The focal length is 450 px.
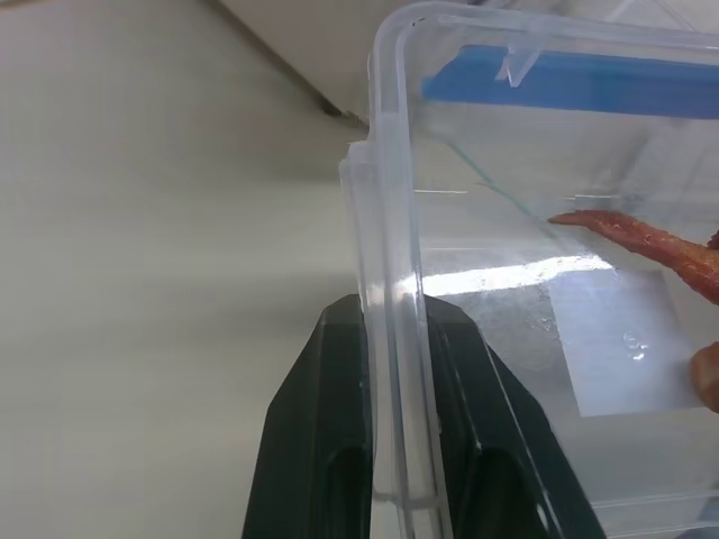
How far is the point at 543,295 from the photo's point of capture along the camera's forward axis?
0.127m

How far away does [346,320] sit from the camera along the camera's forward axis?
3.15 inches

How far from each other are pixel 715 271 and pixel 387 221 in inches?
3.57

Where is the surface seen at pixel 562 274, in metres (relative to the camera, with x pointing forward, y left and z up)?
(0.131, -0.060, -0.001)

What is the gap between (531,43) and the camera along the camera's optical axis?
0.343 ft

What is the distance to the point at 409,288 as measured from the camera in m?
0.082

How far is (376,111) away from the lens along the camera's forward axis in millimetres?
92

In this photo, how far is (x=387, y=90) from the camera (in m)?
0.093

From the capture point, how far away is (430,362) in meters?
0.073

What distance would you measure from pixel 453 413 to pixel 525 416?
0.010 m

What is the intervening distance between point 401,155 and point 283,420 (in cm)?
5.6

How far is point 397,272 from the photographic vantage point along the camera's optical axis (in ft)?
0.271

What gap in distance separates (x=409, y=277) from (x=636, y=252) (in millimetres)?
79

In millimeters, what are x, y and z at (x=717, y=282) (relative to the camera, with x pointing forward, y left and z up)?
(112, -92, -3)

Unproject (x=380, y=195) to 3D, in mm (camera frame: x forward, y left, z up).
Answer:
(88, -4, 15)

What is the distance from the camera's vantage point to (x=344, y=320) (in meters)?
0.080

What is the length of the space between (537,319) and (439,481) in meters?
0.069
